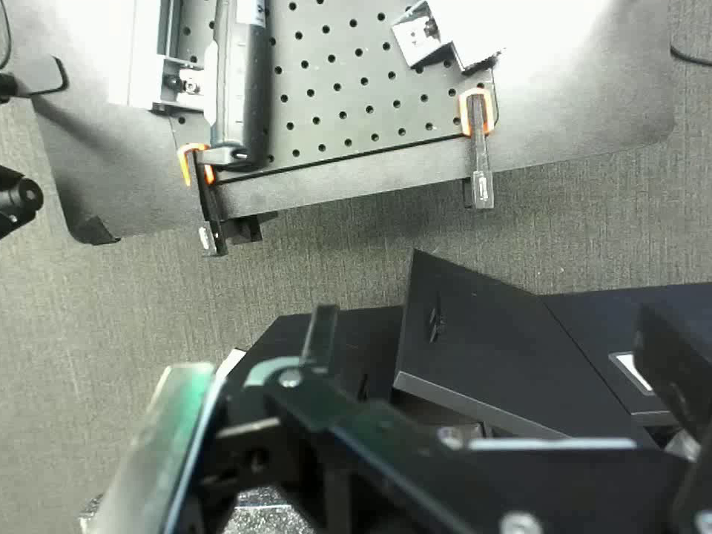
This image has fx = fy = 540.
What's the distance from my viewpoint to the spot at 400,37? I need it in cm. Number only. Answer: 52
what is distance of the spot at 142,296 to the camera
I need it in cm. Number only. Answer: 152
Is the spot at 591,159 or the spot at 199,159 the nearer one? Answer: spot at 199,159
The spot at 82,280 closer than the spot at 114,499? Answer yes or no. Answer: No
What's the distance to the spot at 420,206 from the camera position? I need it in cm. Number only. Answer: 133
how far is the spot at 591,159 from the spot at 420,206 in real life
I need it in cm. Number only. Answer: 42
